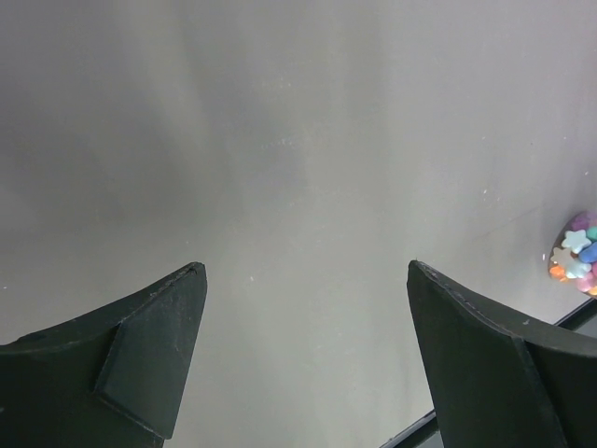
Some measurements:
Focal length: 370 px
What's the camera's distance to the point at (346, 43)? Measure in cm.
19.1

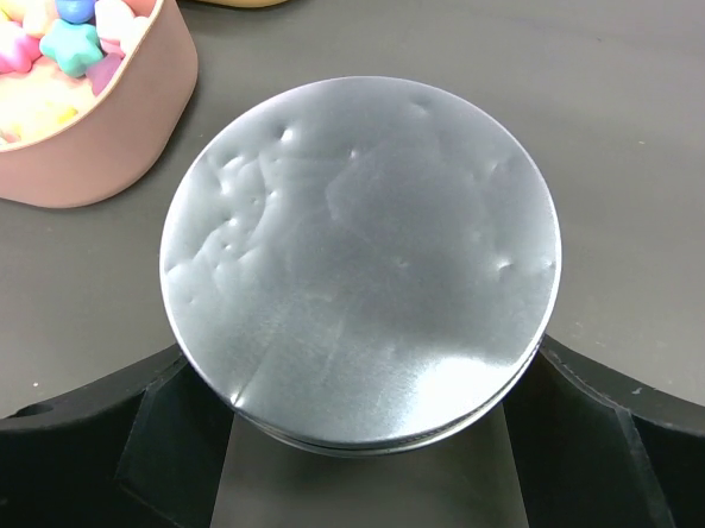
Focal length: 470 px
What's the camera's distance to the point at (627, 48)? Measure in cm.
19.1

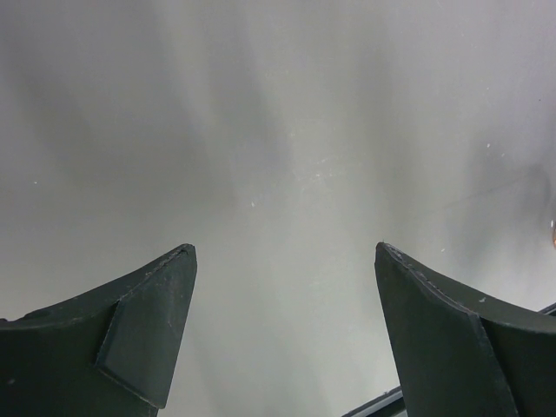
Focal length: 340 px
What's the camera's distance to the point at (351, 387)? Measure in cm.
31.2

